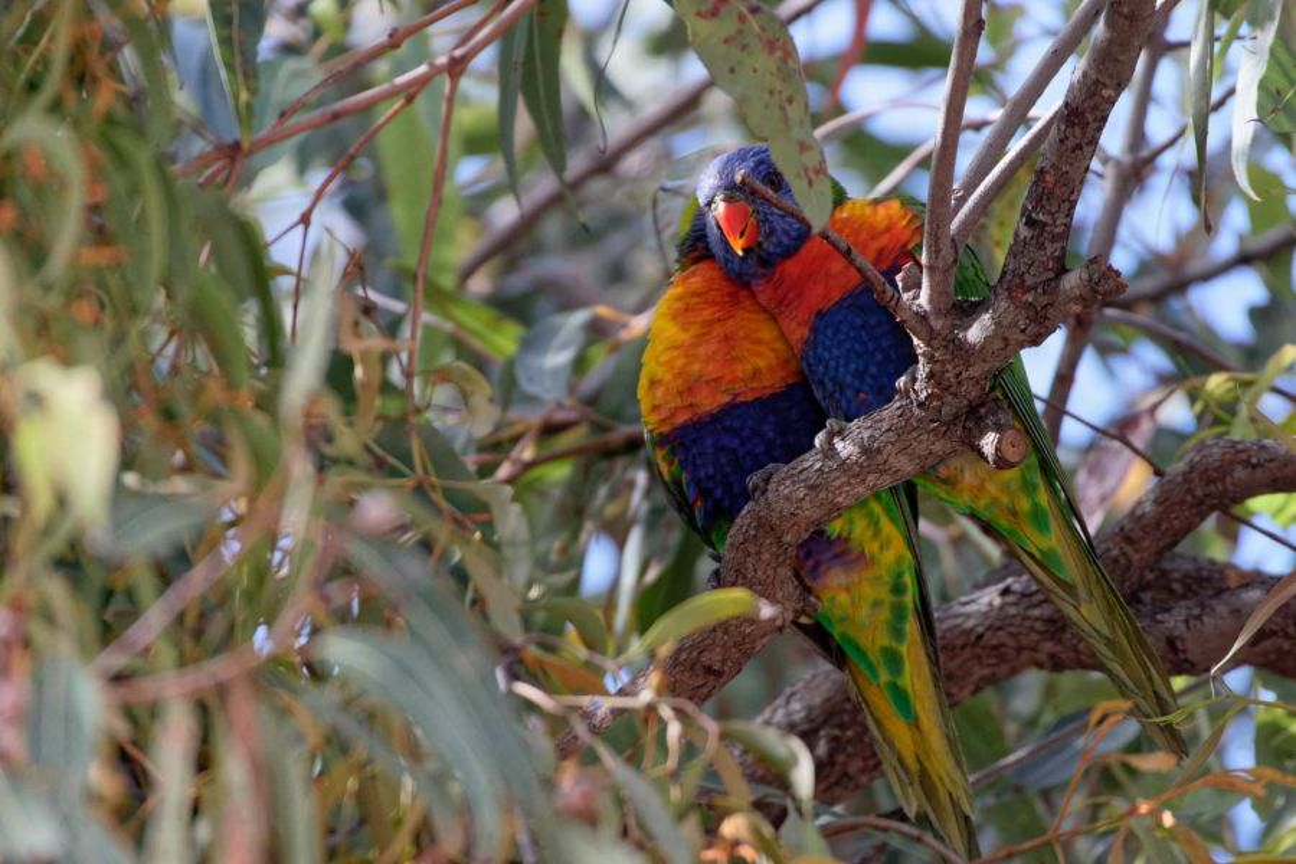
**What is the longest measurement of the rainbow lorikeet seen at (870, 375)?**
12 inches

**How much distance lies between the rainbow lorikeet seen at (870, 375) and the twig seen at (1108, 226), point to point?**
6 inches

**How much jaw opening does the rainbow lorikeet seen at (870, 375) require?**
3 inches

